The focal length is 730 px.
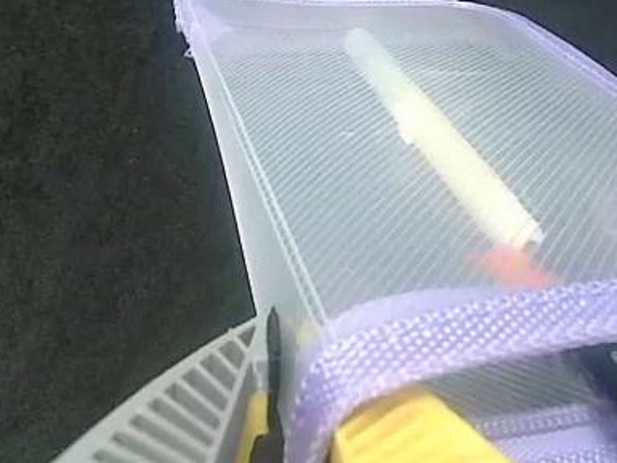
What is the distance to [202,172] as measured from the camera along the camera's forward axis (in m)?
0.288

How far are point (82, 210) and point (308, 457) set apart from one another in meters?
0.196

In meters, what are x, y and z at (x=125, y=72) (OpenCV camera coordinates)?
(-0.070, -0.061, 0.283)

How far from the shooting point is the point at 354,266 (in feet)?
0.510

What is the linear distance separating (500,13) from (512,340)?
211mm

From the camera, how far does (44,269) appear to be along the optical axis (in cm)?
28.4

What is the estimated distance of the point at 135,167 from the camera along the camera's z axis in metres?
0.285

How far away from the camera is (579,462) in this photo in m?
0.134

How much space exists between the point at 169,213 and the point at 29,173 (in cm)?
5.3

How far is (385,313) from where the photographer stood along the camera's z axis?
0.385 ft

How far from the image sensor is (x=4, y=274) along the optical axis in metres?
0.282

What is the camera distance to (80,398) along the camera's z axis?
288mm

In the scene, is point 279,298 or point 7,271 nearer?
point 279,298

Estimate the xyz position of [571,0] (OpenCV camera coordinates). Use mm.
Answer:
(110, -97, 298)

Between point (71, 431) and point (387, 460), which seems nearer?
point (387, 460)

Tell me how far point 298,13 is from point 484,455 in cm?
20.2

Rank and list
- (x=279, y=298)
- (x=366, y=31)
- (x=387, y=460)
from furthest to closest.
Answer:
(x=366, y=31) → (x=279, y=298) → (x=387, y=460)
